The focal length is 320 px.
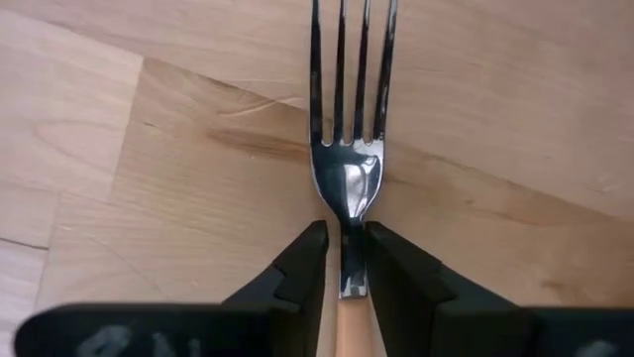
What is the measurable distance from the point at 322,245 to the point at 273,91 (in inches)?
1.97

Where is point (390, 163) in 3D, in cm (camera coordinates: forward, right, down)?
(10.7, 2.5, -0.5)

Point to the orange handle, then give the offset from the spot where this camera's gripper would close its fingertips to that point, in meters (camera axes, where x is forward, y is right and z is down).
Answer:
(353, 332), offset (0.004, 0.002, 0.036)

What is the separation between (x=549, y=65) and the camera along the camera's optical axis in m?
0.105

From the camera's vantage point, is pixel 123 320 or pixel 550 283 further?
pixel 550 283

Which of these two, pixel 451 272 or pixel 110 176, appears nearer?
pixel 451 272

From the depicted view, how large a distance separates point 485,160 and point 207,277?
103mm

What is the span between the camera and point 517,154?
109mm

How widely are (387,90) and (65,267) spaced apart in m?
0.120

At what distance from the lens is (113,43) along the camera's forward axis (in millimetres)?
95

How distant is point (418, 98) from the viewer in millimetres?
104

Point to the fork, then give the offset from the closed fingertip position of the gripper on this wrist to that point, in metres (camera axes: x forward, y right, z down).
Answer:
(349, 149), offset (-0.008, 0.000, -0.028)

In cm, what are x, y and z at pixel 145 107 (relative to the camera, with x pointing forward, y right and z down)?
(9.8, -5.3, -2.2)

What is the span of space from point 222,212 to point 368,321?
63 mm

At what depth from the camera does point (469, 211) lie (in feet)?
0.366

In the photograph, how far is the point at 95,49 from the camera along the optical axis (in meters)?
0.095

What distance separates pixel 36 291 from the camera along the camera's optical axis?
0.345ft

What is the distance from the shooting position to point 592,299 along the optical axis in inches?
4.75
